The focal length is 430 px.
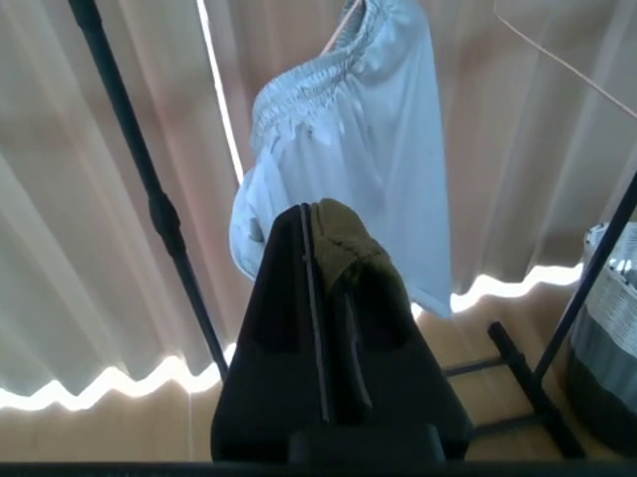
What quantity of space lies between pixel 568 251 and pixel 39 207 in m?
1.274

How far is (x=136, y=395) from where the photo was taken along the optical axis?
3.884 ft

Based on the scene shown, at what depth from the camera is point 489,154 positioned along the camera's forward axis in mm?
934

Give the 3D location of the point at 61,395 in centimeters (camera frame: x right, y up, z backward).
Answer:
(-73.1, -44.8, -116.2)

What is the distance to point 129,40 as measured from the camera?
0.615 m

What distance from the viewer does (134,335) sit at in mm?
1055

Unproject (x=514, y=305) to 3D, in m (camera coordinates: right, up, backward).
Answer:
(0.581, -0.200, -1.346)

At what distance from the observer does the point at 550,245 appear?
118.6 cm

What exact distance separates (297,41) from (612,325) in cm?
83.5

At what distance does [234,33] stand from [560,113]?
66.3 cm

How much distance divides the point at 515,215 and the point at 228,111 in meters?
0.731

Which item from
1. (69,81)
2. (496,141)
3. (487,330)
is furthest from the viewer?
(487,330)

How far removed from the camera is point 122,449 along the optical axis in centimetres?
108.6

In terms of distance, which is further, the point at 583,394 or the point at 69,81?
the point at 583,394

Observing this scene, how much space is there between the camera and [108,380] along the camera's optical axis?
3.819 feet

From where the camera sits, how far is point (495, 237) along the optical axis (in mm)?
1116

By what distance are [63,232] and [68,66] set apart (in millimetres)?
334

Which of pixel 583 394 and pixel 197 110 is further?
pixel 583 394

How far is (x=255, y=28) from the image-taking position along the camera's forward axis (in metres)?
0.663

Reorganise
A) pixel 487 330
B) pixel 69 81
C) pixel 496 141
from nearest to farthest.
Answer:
pixel 69 81, pixel 496 141, pixel 487 330

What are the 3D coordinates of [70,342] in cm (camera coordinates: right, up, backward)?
(-61.6, -25.9, -101.8)

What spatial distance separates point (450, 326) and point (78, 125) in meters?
1.096

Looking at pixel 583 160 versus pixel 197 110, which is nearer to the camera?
pixel 197 110
